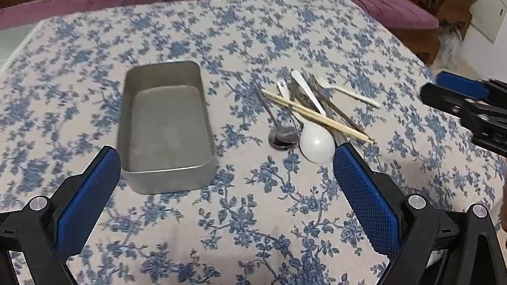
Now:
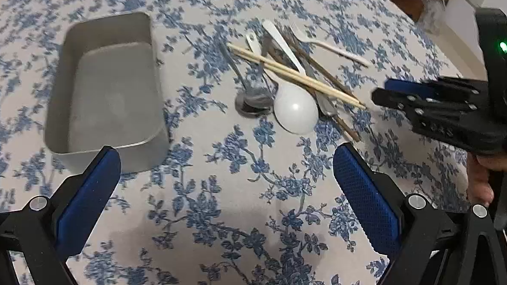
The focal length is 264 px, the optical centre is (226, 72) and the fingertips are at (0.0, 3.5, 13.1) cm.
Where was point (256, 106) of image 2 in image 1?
[285, 141]
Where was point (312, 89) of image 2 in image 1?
[330, 128]
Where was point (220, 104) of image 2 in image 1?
[257, 139]
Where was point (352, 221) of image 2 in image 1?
[359, 232]
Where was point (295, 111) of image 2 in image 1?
[316, 146]
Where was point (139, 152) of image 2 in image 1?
[191, 174]
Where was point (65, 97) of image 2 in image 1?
[126, 128]
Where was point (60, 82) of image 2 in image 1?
[123, 116]
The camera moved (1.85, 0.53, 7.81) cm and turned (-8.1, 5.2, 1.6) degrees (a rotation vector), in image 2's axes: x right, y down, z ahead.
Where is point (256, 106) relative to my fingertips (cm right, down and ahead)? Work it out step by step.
In image 1: (285, 141)
Lens distortion: small
Corrected for the turn = (285, 141) rotated by (8.1, -5.2, -1.6) degrees = (260, 100)
Shift in y = 100 − 106 = -6 px, too small to triangulate
Depth ≈ 29.7 cm
Right of the camera = (x − centre x) × depth / focal length = (256 − 226) × 29.7 / 264 = 3.4 cm
Down from the camera = (y − centre y) × depth / focal length = (106 − 72) × 29.7 / 264 = 3.8 cm
From the fingertips = (right, down, depth) − fingertips = (3.4, 3.8, 29.7) − (0.0, 3.5, 13.1) = (3.4, 0.3, 16.6) cm
Between the fingers? no
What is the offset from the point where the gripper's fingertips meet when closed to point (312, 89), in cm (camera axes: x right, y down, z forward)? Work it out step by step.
In image 1: (330, 128)
Lens distortion: too large to triangulate
Depth ≈ 31.8 cm
Right of the camera ≈ 10.7 cm
Down from the camera ≈ 2.1 cm
From the fingertips = (right, down, depth) − fingertips = (10.7, 2.1, 31.8) − (0.0, 3.5, 13.1) = (10.7, -1.4, 18.7) cm
Between the fingers? no
